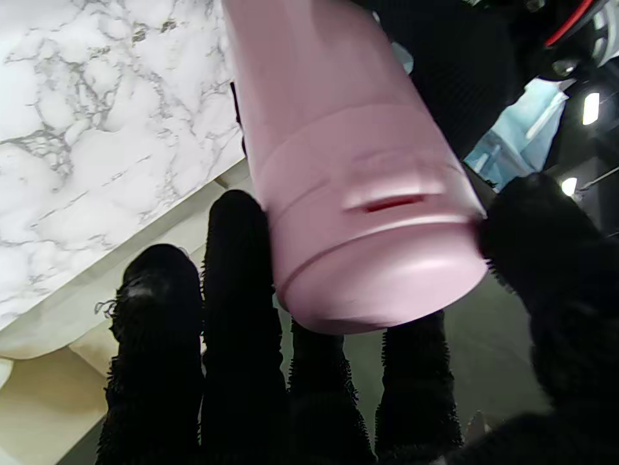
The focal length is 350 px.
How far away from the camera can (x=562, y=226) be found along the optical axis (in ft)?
0.220

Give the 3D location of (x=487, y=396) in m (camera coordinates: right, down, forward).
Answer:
(0.386, 0.355, 0.739)

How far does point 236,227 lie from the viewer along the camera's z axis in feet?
0.318

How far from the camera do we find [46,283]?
37.2 cm

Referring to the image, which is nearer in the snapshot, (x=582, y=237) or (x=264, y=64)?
(x=582, y=237)

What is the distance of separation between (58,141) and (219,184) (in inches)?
19.77

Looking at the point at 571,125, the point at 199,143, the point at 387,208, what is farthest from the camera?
the point at 571,125

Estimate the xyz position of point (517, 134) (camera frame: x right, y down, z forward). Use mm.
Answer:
(1411, -661, 2335)

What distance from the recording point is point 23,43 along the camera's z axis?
0.609ft

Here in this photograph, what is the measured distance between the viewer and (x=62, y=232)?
334 millimetres

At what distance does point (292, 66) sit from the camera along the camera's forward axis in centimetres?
12.1

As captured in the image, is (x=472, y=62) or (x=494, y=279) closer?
(x=472, y=62)

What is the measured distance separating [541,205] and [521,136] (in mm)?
2758

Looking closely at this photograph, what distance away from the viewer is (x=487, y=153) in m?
2.035

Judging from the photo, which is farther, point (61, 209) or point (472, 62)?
point (61, 209)

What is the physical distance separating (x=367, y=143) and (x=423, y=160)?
16mm

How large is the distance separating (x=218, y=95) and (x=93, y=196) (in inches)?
6.31

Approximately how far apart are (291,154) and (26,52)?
181 mm

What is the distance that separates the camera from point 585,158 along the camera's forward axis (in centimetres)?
329.7

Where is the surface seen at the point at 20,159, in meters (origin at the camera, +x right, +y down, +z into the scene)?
(-0.190, -0.048, 0.238)

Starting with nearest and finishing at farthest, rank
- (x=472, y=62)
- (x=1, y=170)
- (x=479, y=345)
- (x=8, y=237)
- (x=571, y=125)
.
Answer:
(x=472, y=62) → (x=1, y=170) → (x=8, y=237) → (x=479, y=345) → (x=571, y=125)

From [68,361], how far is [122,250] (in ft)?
0.588

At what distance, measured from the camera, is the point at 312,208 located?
9.7cm
